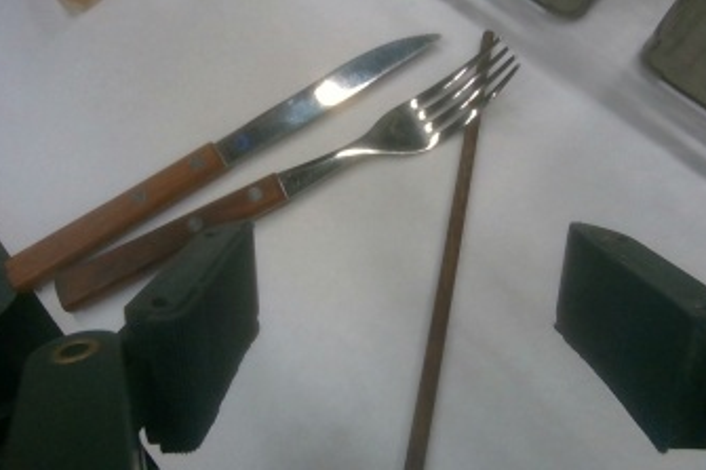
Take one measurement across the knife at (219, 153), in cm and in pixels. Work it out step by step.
Physical size ≈ 19.8 cm
Opposite edges: (9, 280), (415, 36)
Size in the image = √((415 − 9)² + (280 − 36)²) = 474 px
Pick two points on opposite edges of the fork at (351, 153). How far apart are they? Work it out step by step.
Physical size ≈ 21.0 cm
Opposite edges: (66, 307), (517, 64)
Size in the image = √((517 − 66)² + (307 − 64)²) = 512 px
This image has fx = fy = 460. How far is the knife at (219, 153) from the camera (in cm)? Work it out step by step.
Depth = focal length × physical size ÷ size in the image = 460 × 19.8 ÷ 474 = 19.2 cm
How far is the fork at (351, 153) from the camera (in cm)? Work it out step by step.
Depth = focal length × physical size ÷ size in the image = 460 × 21.0 ÷ 512 = 18.9 cm
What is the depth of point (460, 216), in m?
0.180
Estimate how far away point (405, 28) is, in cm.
20.8
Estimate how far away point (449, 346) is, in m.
0.168
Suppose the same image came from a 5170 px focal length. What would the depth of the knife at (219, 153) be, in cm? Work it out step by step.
Depth = focal length × physical size ÷ size in the image = 5170 × 19.8 ÷ 474 = 216.0 cm
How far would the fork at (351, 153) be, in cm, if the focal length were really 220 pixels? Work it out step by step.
Depth = focal length × physical size ÷ size in the image = 220 × 21.0 ÷ 512 = 9.0 cm
